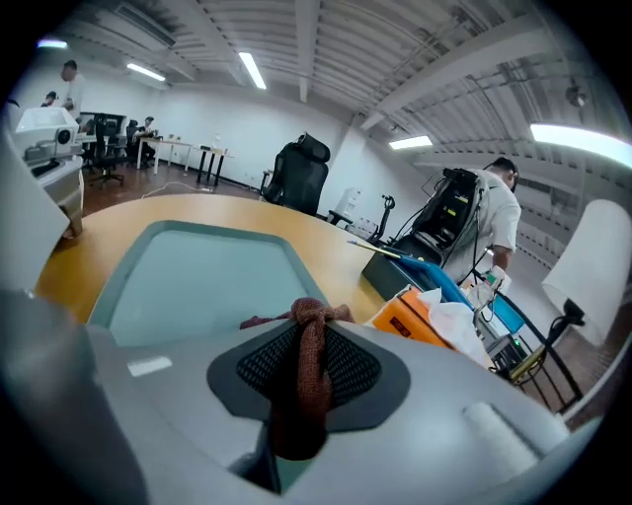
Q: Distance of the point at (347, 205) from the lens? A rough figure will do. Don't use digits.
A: Four hundred eleven centimetres
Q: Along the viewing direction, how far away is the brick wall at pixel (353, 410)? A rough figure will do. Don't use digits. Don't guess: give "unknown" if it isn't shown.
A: unknown
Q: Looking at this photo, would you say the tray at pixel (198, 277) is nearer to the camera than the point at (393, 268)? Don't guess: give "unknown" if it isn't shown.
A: Yes
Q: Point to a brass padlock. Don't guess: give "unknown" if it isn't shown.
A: unknown
